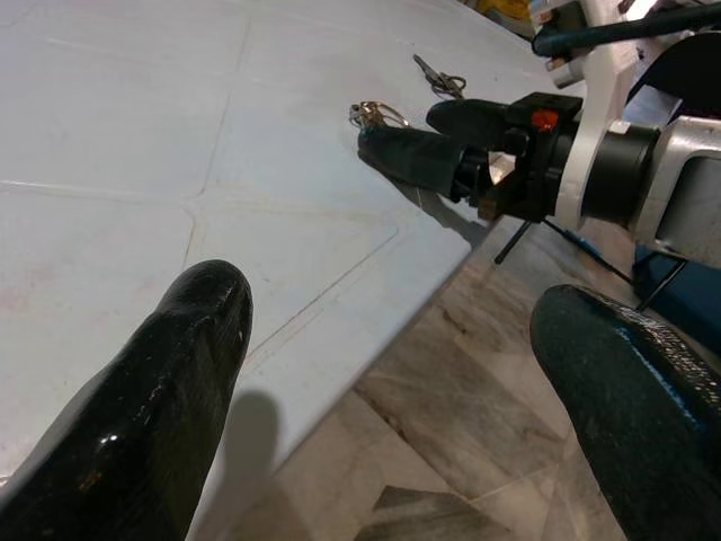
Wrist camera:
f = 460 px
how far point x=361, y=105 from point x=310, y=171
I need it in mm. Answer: 76 millimetres.
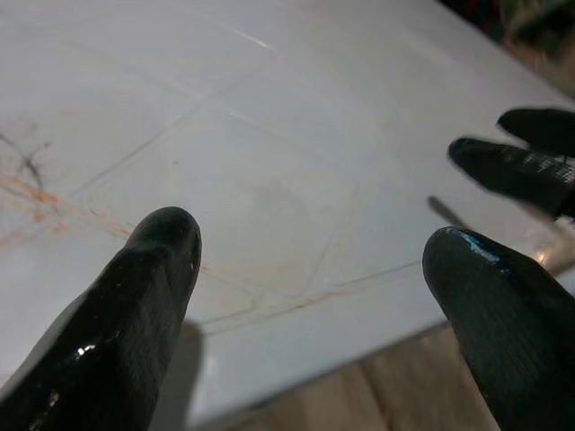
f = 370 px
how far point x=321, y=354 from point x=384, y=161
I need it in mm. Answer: 145 millimetres.
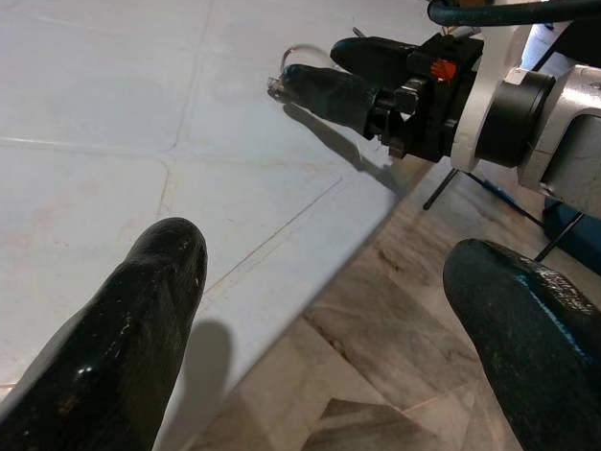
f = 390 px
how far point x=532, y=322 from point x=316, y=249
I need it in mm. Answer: 117 millimetres.
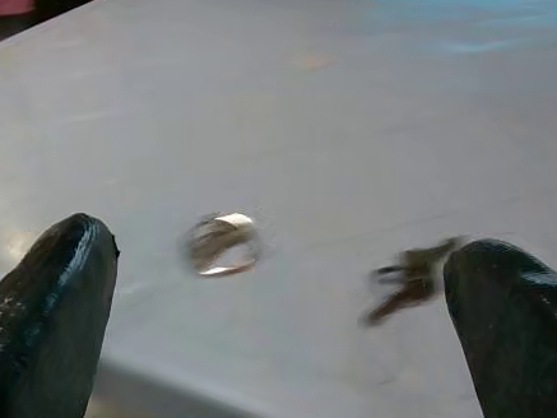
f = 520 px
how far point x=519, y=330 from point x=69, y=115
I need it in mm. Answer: 383 millimetres.
